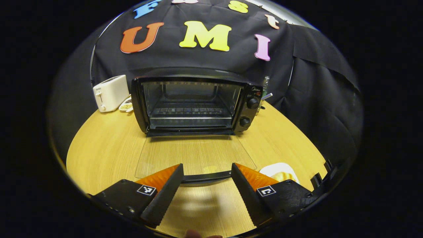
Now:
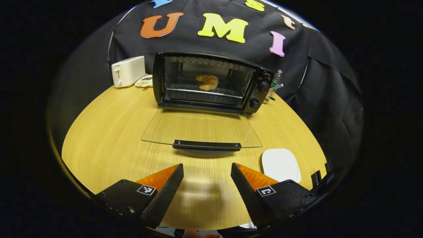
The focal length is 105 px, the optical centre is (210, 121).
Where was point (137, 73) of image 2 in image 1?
[120, 95]
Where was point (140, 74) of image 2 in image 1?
[123, 96]
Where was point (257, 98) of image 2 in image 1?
[247, 116]
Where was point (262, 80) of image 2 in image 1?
[251, 97]
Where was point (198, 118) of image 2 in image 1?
[188, 145]
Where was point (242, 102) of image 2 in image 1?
[232, 122]
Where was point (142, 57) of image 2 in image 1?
[124, 76]
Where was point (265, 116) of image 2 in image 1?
[256, 129]
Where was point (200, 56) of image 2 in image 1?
[179, 79]
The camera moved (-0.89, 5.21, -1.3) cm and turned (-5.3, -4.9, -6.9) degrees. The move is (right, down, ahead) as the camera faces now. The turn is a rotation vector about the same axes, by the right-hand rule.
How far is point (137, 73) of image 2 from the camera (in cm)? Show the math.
Match in image 1: (120, 95)
Lens distortion: too large to triangulate
Estimated depth ≈ 40.4 cm
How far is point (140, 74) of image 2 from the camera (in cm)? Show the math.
Match in image 1: (123, 96)
Lens distortion: too large to triangulate
Estimated depth ≈ 43.7 cm
